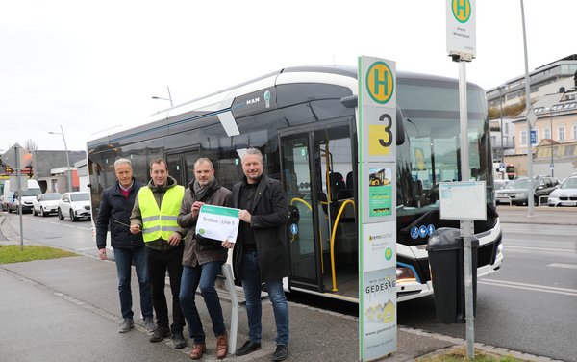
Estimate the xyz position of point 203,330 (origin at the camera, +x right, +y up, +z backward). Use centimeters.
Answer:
(-90, -159, -539)

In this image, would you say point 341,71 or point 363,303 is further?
point 341,71

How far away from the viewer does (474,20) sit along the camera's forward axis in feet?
14.7

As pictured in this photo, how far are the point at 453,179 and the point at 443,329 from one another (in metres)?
1.77

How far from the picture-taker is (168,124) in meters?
9.57

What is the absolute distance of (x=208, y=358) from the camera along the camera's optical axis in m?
4.89

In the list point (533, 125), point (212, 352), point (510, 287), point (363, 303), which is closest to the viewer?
point (363, 303)

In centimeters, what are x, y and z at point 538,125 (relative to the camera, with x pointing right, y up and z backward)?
(3581, 793, -7275)

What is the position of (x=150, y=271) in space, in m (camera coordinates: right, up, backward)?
(-1.47, -0.96, -5.40)

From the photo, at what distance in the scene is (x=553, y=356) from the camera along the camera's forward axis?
4.70 m

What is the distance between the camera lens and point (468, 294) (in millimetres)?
4328

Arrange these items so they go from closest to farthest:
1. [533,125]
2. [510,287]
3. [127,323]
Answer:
[127,323] → [510,287] → [533,125]

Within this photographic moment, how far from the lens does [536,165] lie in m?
58.9

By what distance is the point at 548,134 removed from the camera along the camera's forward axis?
235 ft

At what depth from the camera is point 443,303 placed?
4449 mm

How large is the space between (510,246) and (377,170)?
28.9ft

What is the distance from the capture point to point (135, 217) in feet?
18.0

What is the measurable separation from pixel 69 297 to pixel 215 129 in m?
3.52

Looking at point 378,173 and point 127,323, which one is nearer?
point 378,173

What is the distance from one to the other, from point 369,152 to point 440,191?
2.53 ft

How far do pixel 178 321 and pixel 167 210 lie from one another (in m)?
1.17

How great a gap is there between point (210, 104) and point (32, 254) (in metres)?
7.76
